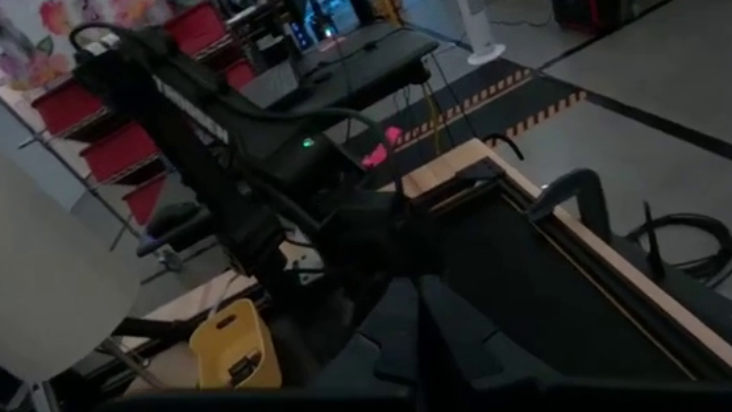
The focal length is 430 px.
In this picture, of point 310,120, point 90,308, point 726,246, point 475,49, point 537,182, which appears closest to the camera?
point 310,120

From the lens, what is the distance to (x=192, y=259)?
9.145 feet

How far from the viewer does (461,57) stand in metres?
3.548

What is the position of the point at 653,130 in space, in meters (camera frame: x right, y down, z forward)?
(1.249, -0.325, 1.840)

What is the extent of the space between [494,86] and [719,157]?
150.5cm

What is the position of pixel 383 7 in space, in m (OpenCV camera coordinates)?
(0.056, -0.618, 1.346)

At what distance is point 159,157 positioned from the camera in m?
2.478

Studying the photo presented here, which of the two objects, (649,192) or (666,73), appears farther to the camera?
(666,73)

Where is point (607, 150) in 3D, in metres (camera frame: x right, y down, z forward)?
(1.066, -0.243, 1.874)

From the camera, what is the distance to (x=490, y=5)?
13.708 ft

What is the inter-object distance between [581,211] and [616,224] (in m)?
1.183

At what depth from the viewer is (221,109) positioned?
0.374 meters

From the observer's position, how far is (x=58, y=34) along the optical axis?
6.773ft

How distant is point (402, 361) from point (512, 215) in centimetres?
55.8

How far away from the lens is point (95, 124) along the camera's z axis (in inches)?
90.57

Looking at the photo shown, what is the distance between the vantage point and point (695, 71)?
203.7cm

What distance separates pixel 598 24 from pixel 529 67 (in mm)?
486

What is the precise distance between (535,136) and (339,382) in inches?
92.72

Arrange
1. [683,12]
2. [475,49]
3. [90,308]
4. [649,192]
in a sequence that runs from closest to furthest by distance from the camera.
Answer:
[90,308], [649,192], [683,12], [475,49]

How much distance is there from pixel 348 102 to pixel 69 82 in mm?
2014

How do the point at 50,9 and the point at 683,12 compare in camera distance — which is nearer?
the point at 50,9

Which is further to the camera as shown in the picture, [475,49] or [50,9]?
[475,49]

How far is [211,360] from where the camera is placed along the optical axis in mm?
583
